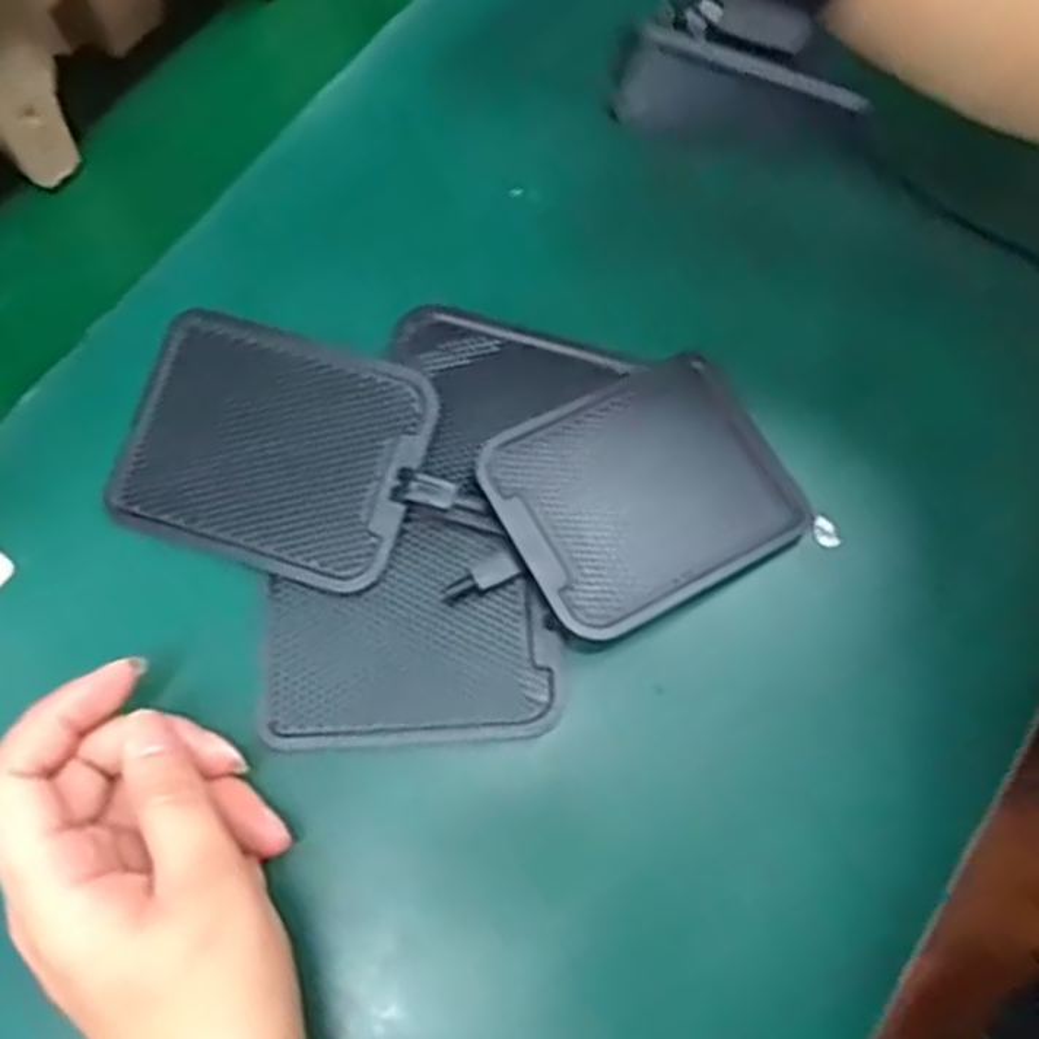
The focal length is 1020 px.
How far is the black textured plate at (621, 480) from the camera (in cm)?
35.5
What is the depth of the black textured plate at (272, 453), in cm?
35.0
